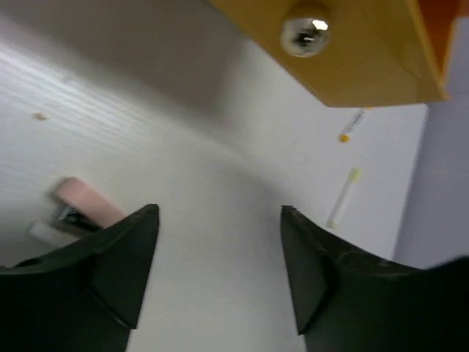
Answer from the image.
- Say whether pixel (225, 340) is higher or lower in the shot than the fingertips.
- Lower
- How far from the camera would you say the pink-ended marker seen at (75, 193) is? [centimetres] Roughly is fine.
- 18 centimetres
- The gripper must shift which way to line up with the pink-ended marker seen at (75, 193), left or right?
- Left
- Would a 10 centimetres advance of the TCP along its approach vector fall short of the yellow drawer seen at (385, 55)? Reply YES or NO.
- NO
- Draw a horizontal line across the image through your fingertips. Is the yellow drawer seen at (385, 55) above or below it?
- Above
